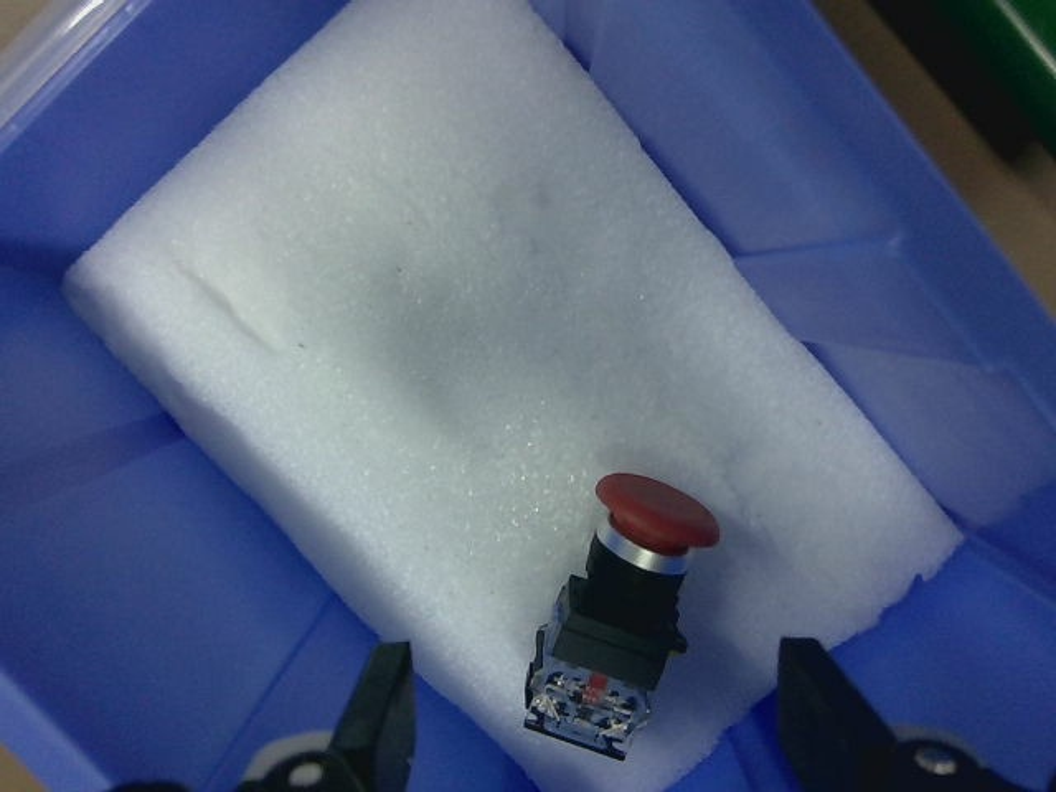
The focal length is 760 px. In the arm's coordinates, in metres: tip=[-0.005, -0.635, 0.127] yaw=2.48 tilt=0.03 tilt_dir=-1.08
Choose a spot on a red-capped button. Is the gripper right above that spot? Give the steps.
Red-capped button: at (654, 512)
Going straight down, the gripper lands at: (581, 562)
Offset right in the picture ≈ 0.019 m
Offset up in the picture ≈ 0.019 m
Picture right, in the arm's axes = (cos(yaw), sin(yaw)) = (cos(2.48), sin(2.48)) = (-0.789, 0.614)
Picture up, in the arm's axes = (-sin(yaw), cos(yaw)) = (-0.614, -0.789)
Move = offset right × picture right + offset up × picture up = 0.019 × (-0.789, 0.614) + 0.019 × (-0.614, -0.789) = (-0.027, -0.003) m
Target = tip + move = (-0.005, -0.635) + (-0.027, -0.003) = (-0.032, -0.638) m
Length of the move = √((-0.027)² + (-0.003)²) = 0.027 m
Lined up (within 0.02 m)? 0.027 ≥ 0.02, so no
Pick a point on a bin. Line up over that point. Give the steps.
Bin: at (174, 639)
Going straight down, the gripper lands at: (581, 562)
Offset right in the picture ≈ -0.102 m
Offset up in the picture ≈ -0.002 m
Picture right, in the arm's axes = (cos(yaw), sin(yaw)) = (cos(2.48), sin(2.48)) = (-0.789, 0.614)
Picture up, in the arm's axes = (-sin(yaw), cos(yaw)) = (-0.614, -0.789)
Move = offset right × picture right + offset up × picture up = -0.102 × (-0.789, 0.614) + (-0.002) × (-0.614, -0.789) = (0.082, -0.061) m
Target = tip + move = (-0.005, -0.635) + (0.082, -0.061) = (0.077, -0.696) m
Length of the move = √(0.082² + (-0.061)²) = 0.102 m
Already lined up (within 0.02 m)? 0.102 ≥ 0.02, so no
